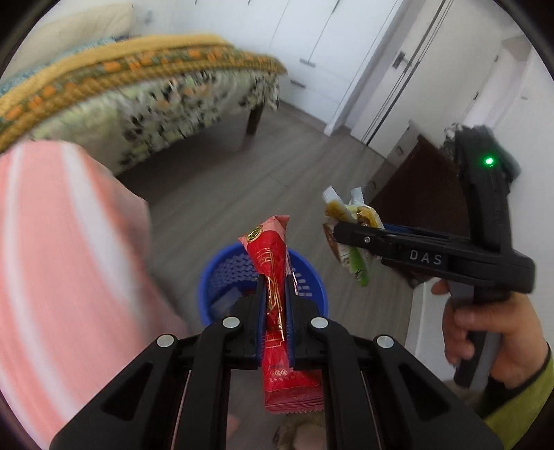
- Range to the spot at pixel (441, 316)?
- 60.7 cm
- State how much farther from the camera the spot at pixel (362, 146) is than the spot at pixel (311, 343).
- 168.6 cm
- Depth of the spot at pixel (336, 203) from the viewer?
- 16.9 cm
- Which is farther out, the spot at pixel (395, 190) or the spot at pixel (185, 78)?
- The spot at pixel (395, 190)
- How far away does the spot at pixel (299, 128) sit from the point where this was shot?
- 149.6 cm
